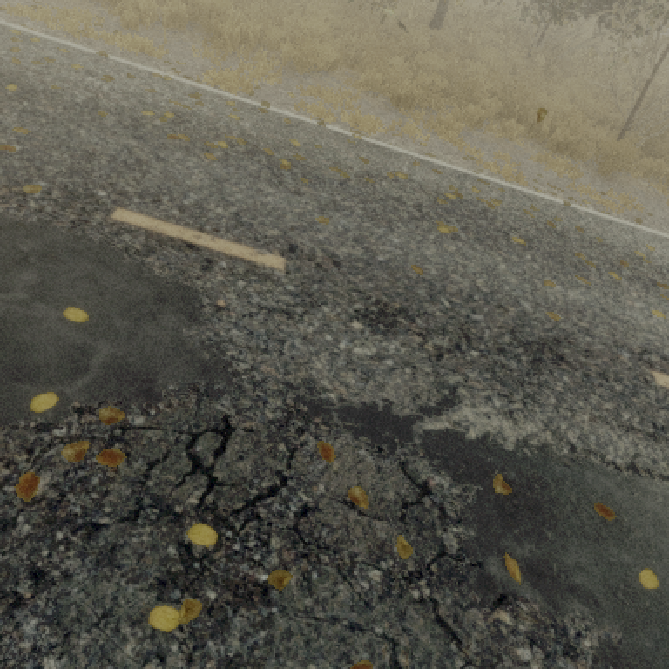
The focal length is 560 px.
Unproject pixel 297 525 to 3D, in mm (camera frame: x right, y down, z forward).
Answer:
(-225, 1046, 3187)

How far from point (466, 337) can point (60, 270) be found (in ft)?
10.8

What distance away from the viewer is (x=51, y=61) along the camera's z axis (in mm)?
6193

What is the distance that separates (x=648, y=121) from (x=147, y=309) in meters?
11.7

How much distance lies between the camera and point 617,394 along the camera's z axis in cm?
499

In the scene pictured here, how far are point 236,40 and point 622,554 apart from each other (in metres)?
8.92

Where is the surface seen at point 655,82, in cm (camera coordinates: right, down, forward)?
(967, -772, 1741)

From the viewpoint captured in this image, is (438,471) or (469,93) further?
(469,93)

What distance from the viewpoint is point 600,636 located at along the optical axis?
339cm

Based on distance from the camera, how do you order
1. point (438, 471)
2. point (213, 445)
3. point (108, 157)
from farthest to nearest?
point (108, 157)
point (438, 471)
point (213, 445)

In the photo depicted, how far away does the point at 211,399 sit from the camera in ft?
11.6

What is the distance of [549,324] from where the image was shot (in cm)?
544

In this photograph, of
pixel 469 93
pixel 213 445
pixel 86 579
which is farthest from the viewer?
pixel 469 93

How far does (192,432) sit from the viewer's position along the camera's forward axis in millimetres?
3334

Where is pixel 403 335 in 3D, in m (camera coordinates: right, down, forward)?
(0.54, -0.01, 4.61)

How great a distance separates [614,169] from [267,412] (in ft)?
29.4

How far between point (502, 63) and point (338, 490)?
40.1 feet

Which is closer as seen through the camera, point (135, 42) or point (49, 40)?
point (49, 40)

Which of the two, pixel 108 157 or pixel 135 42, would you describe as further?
pixel 135 42

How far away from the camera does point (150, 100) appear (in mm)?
6311

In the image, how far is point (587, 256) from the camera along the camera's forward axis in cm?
688

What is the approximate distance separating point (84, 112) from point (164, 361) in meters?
3.56

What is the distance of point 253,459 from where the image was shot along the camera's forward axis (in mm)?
3362
